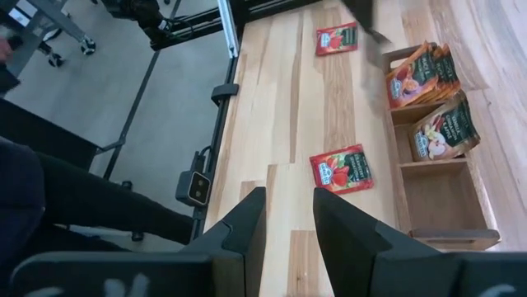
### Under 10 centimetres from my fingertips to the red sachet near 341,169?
No.

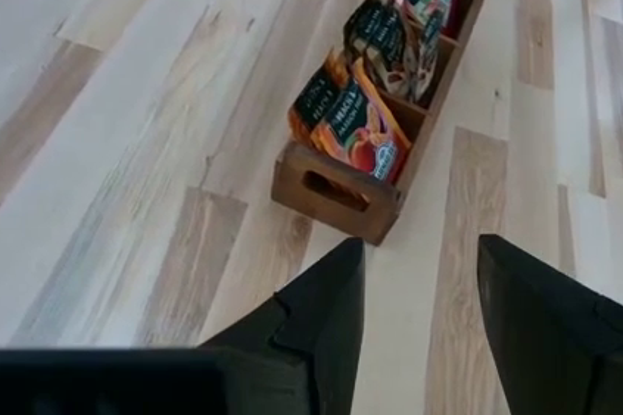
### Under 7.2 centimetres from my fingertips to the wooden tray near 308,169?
No.

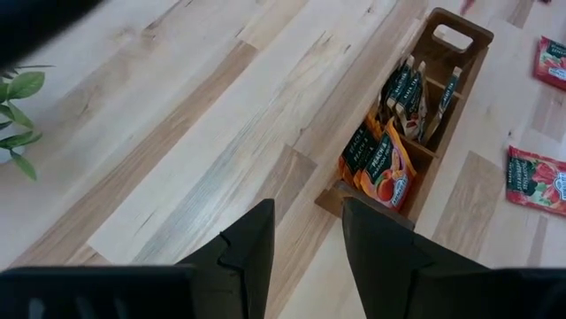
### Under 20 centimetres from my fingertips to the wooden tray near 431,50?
No.

